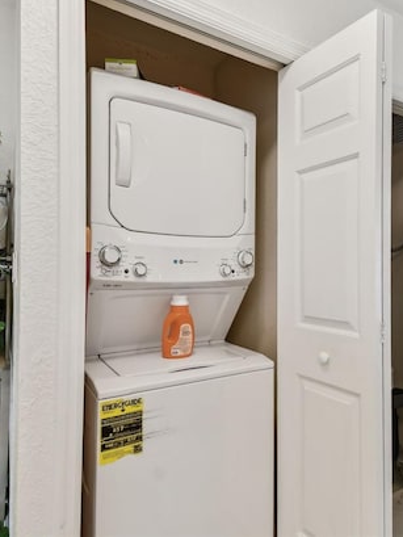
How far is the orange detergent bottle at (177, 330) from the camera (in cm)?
156.9
